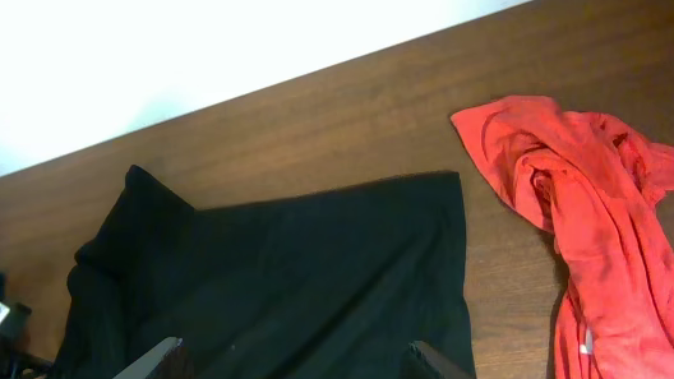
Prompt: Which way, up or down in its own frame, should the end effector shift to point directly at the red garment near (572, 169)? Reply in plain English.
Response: In the tool frame, the vertical direction toward the red garment near (572, 169) is down.

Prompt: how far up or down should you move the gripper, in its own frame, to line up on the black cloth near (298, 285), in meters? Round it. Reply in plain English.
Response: In the gripper frame, the vertical correction needed to align with the black cloth near (298, 285) is 0.23 m down.

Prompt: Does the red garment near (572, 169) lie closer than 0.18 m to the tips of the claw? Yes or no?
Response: no

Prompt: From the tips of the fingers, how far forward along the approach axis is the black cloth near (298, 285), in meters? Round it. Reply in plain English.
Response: Counting only the direction the gripper points, the black cloth near (298, 285) is ahead of the jaw tips by 0.36 m.

